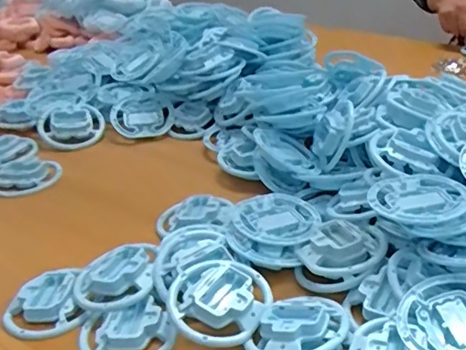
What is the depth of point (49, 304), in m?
0.559
